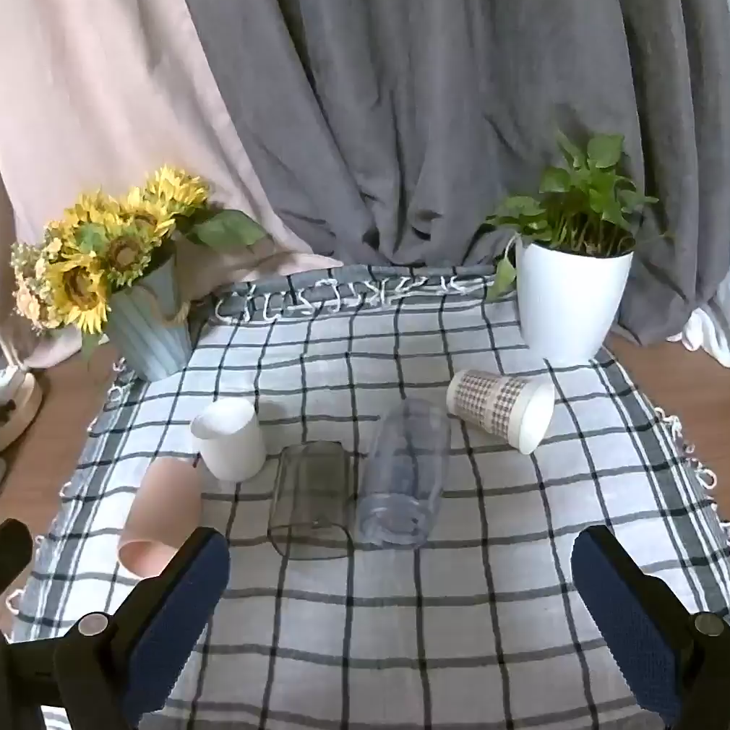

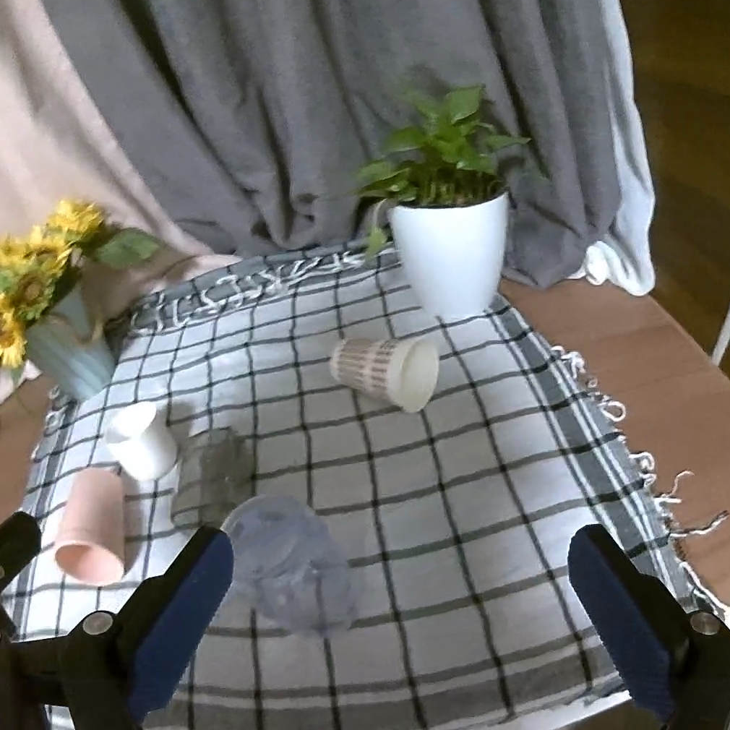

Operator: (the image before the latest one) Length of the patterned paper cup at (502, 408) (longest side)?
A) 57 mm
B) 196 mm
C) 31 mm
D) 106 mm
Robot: D
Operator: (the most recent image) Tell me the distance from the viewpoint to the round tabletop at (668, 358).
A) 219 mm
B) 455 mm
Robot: B
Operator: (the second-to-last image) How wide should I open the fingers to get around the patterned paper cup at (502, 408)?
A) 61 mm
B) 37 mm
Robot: A
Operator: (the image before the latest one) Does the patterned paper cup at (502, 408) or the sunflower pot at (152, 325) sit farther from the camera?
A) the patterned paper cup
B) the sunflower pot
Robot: B
